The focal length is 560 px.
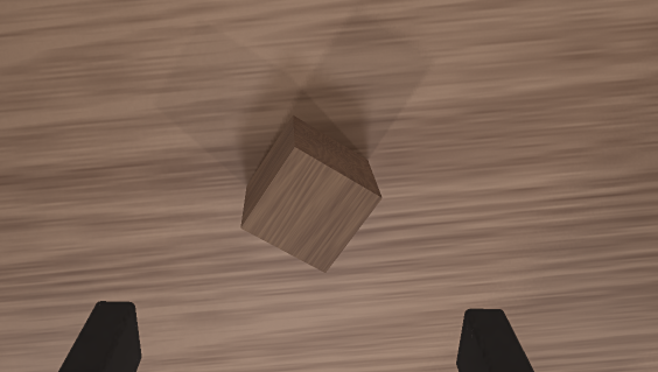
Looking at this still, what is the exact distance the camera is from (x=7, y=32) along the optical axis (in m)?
0.208

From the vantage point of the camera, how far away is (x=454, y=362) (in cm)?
29.1

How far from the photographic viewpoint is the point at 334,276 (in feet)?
0.868

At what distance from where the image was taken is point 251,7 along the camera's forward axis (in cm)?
21.2

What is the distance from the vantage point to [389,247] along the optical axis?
0.260 m

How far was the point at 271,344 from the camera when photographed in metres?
0.278

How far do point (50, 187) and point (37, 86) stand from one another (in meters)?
0.044

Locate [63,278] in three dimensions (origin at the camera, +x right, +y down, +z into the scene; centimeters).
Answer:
(-12.3, 4.3, 25.4)

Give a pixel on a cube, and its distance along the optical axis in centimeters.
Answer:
[309, 195], 20.4 centimeters

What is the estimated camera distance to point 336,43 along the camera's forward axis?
22.0cm

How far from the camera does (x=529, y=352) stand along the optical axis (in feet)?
0.958

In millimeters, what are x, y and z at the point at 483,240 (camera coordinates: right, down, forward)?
(71, 25, 262)
